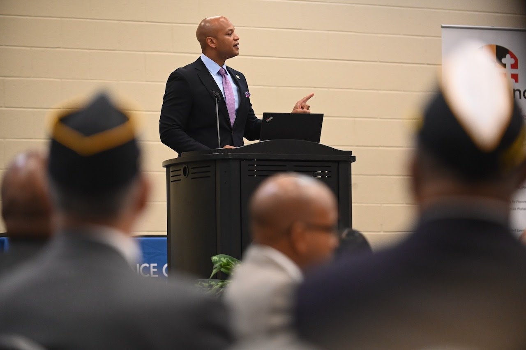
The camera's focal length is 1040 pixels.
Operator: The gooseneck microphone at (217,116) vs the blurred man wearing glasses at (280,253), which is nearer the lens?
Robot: Pretty sure it's the blurred man wearing glasses.
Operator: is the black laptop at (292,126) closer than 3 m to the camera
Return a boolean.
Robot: False
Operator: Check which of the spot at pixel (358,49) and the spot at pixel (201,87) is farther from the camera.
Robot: I'd go with the spot at pixel (358,49).
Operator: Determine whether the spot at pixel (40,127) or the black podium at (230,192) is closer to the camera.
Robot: The black podium at (230,192).
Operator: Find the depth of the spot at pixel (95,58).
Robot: 6.32 m, roughly.
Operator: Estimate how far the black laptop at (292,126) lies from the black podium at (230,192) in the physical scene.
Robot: That's roughly 0.49 m.
